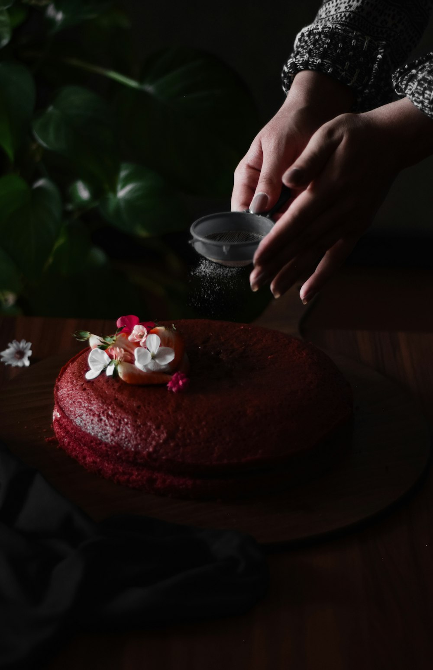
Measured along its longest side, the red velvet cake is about 225 millimeters.
